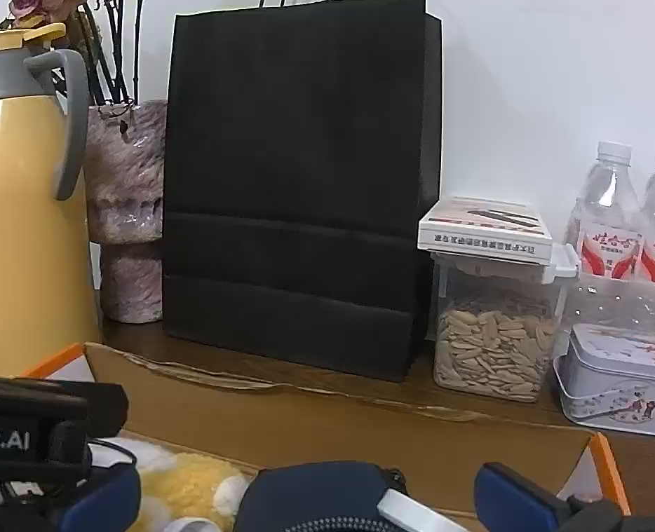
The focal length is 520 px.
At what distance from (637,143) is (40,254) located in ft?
1.811

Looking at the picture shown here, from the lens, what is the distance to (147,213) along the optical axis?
0.509 meters

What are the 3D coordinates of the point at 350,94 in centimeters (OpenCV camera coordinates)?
(1.9, -14.0, 41.2)

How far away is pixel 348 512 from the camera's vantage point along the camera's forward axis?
18.0 centimetres

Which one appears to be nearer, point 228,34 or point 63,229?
point 63,229

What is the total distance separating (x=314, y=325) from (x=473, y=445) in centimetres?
22.6

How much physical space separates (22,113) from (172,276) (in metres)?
0.221

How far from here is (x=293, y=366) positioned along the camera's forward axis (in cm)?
47.0

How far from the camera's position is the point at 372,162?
1.362ft

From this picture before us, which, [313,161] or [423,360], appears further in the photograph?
[423,360]

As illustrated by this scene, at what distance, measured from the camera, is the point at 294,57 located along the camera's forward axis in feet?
1.403

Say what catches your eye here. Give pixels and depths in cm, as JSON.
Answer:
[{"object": "navy fabric pouch", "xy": [314, 490], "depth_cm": 19.5}]

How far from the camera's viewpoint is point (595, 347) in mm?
381

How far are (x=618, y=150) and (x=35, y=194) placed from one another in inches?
19.79

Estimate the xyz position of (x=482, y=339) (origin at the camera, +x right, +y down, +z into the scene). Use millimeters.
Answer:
(126, 58, 410)

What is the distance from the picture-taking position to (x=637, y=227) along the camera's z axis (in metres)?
0.417

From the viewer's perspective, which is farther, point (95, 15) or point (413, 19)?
point (95, 15)

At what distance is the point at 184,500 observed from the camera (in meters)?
0.200
